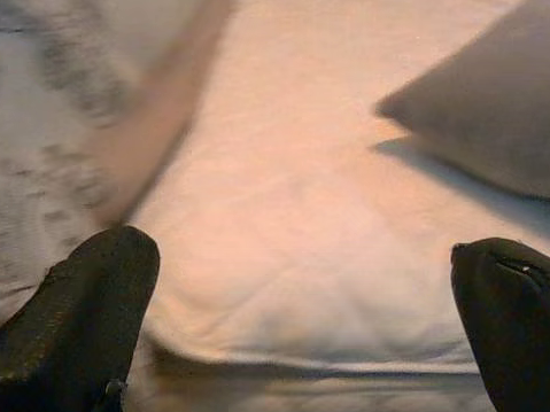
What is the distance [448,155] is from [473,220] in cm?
6.6

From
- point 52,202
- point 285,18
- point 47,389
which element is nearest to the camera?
point 47,389

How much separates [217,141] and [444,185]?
10.27 inches

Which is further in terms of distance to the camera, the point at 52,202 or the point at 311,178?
the point at 311,178

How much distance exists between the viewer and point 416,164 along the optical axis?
0.479m

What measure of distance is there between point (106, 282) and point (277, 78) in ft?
2.152

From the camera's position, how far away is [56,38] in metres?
0.400

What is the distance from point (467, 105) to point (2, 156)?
0.364 m

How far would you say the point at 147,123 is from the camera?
1.712 feet

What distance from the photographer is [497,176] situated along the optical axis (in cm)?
39.8

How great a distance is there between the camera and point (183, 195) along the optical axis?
1.550ft

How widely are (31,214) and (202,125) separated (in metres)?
0.319

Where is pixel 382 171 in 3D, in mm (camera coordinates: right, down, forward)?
(109, -34, 475)

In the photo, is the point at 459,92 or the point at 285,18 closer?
the point at 459,92

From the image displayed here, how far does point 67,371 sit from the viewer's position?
0.063 meters

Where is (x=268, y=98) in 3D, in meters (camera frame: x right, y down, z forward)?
(-0.009, -0.146, 0.643)

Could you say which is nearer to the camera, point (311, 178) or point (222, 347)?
point (222, 347)

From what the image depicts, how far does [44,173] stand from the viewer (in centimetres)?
35.9

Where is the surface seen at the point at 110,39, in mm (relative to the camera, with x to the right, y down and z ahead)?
(-168, -171, 483)

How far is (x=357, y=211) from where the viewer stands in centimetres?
43.2

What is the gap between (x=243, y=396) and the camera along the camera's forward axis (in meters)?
0.394

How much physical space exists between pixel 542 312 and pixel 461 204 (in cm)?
37.8

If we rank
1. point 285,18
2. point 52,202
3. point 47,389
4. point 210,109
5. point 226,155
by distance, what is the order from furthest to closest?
point 285,18
point 210,109
point 226,155
point 52,202
point 47,389
